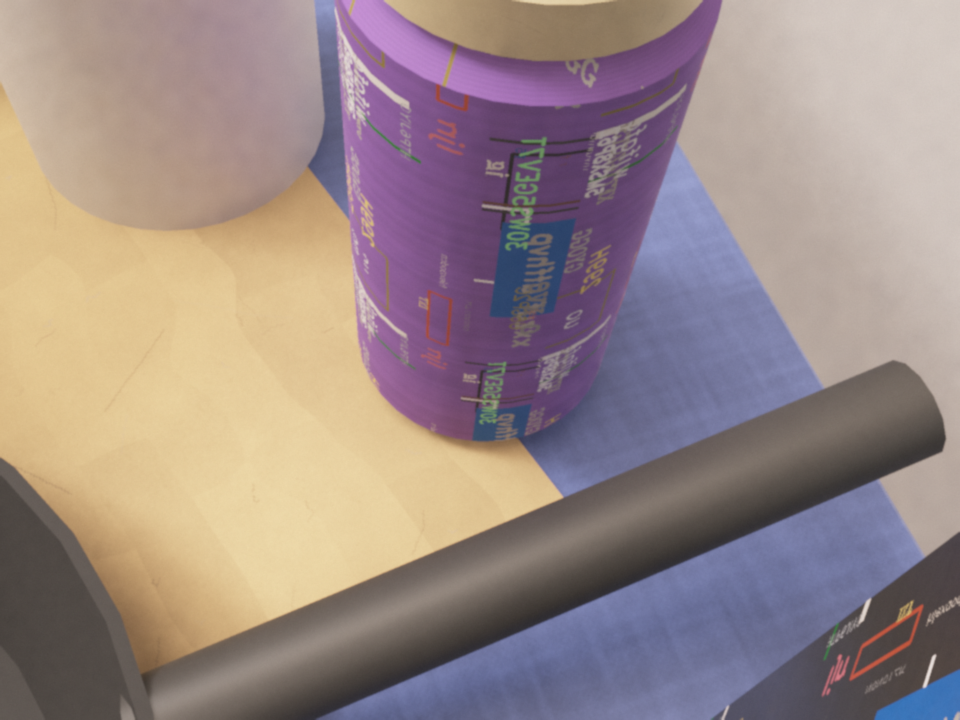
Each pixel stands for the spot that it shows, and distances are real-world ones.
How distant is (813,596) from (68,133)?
23.1 centimetres

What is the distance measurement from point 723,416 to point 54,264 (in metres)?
0.198

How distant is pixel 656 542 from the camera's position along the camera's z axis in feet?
0.665

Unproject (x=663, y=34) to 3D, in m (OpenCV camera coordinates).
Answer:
(0.029, -0.052, 0.165)

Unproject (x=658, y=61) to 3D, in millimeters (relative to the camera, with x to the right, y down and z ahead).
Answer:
(29, -49, 169)

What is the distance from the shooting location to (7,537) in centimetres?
22.4

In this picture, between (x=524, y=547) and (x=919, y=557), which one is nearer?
(x=524, y=547)

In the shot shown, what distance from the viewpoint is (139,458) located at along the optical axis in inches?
10.62

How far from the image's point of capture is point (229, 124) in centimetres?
27.9

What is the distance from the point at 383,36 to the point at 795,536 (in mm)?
176

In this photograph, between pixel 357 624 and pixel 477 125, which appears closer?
pixel 477 125

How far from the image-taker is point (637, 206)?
204 mm

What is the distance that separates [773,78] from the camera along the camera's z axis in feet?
2.705

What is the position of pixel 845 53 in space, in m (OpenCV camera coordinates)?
(0.261, -0.219, 0.732)

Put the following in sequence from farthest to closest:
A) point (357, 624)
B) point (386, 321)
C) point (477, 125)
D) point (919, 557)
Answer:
1. point (919, 557)
2. point (386, 321)
3. point (357, 624)
4. point (477, 125)

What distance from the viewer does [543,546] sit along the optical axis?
20.2 cm

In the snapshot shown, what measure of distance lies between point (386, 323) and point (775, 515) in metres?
0.097

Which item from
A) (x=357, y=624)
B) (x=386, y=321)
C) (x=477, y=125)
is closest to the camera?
(x=477, y=125)

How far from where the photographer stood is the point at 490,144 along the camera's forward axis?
173 millimetres

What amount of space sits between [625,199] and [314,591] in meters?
0.127

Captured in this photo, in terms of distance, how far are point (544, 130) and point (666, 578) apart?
139 millimetres

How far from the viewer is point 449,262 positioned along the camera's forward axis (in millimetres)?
205
